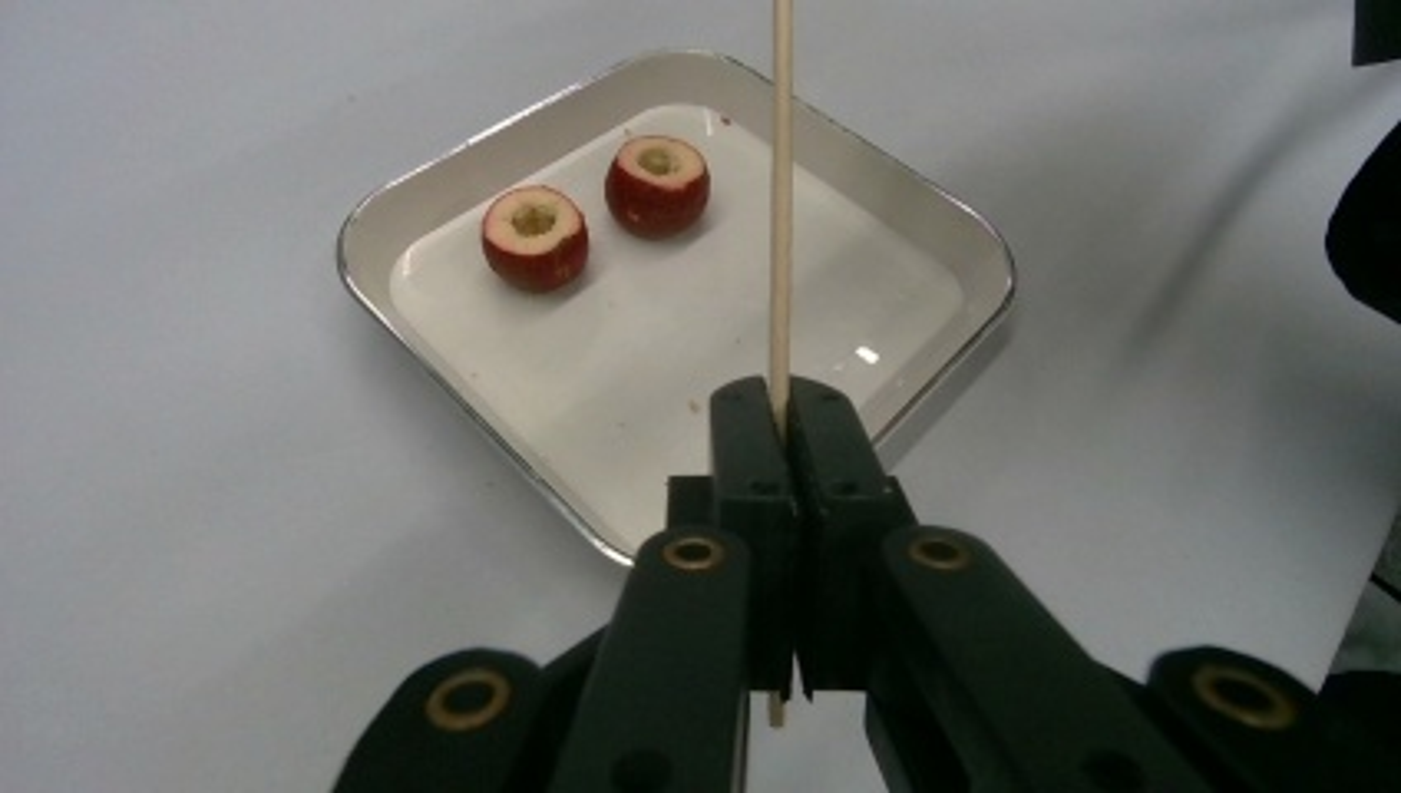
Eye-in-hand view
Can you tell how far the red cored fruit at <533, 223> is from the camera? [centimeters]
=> The camera is separated from the red cored fruit at <533, 223> by 20.6 cm.
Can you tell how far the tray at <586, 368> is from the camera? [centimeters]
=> The camera is separated from the tray at <586, 368> by 19.6 cm.
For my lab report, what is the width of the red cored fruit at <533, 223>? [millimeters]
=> The red cored fruit at <533, 223> measures 27 mm across.
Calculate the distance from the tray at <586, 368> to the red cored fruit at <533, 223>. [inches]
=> Taking depth into account, the tray at <586, 368> and the red cored fruit at <533, 223> are 1.8 in apart.
